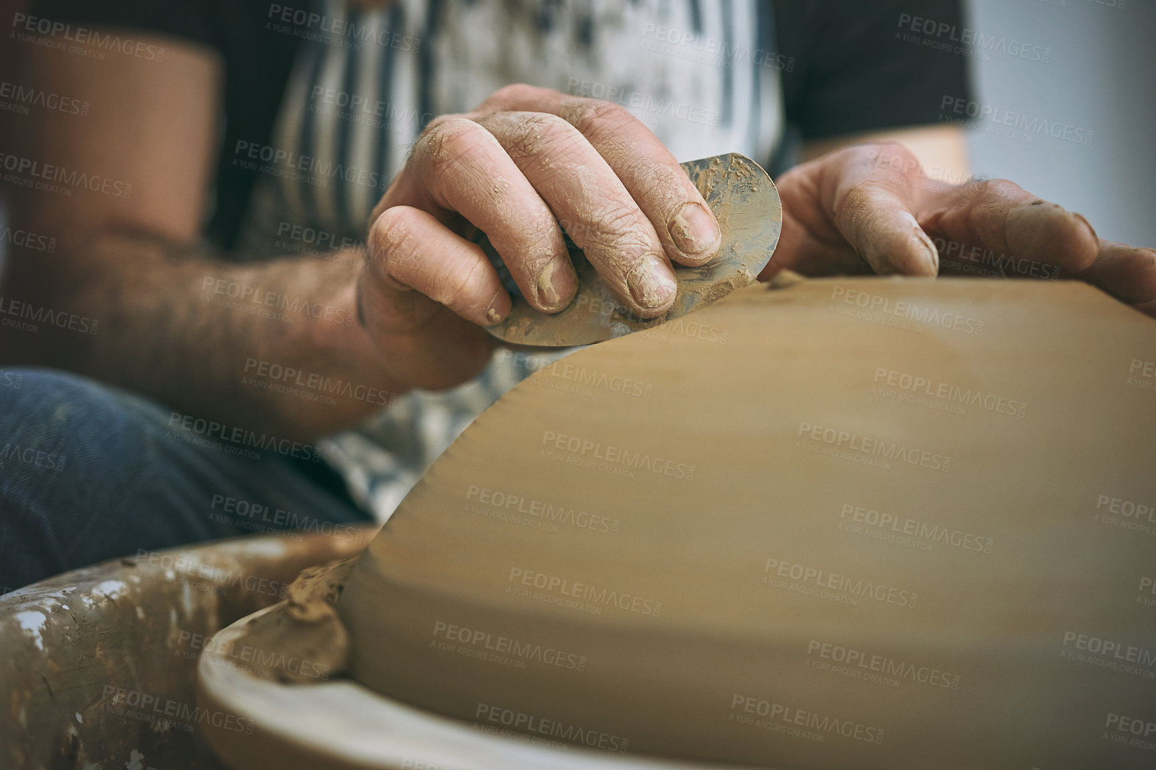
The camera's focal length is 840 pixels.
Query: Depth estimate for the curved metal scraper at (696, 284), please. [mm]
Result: About 250 mm.
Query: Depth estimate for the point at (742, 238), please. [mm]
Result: About 250 mm.
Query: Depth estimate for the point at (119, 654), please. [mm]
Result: About 298 mm.
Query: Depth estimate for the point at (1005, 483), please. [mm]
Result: About 220 mm.
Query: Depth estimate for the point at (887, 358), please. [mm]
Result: About 231 mm.
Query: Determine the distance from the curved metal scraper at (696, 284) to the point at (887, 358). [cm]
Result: 5.8 cm or so.
